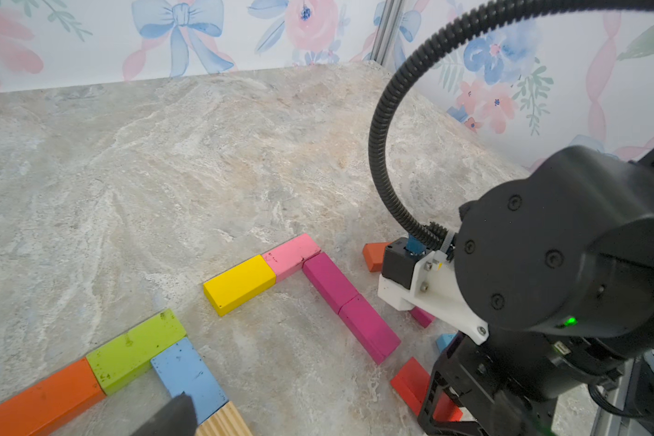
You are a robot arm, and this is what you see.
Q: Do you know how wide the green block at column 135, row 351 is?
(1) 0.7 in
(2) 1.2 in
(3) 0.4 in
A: (2)
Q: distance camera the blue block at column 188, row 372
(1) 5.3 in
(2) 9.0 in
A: (2)
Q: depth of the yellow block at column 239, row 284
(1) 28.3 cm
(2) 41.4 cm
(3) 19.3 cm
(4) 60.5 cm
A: (1)
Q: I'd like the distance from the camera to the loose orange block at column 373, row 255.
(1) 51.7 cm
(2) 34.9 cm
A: (2)
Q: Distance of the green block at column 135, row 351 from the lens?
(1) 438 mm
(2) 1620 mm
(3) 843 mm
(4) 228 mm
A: (4)
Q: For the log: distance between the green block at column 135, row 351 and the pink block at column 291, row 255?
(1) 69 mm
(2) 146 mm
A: (2)
